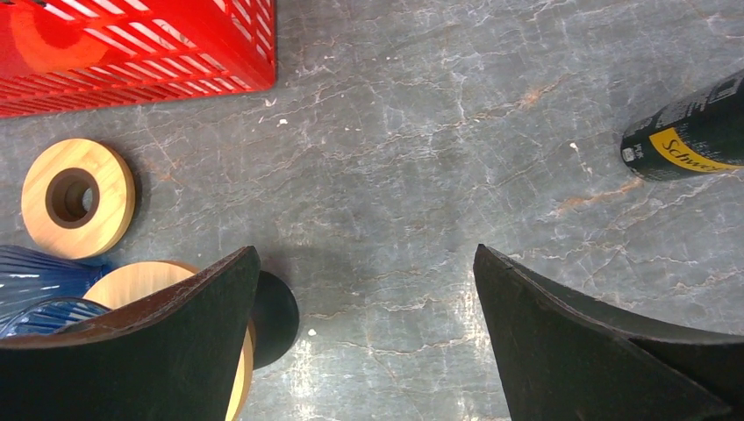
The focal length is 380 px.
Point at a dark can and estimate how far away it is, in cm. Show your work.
Position in the image: (693, 131)
Edges: (676, 101), (711, 172)
Size in pixels = sqrt((711 - 676)**2 + (172 - 101)**2) = 79 px
Real size ~ 5.2 cm
Depth = focal length * real size / size in pixels = 380 * 5.2 / 79 = 25.0 cm
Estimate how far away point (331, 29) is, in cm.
36.8
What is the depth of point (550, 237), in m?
0.327
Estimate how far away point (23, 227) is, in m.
0.408
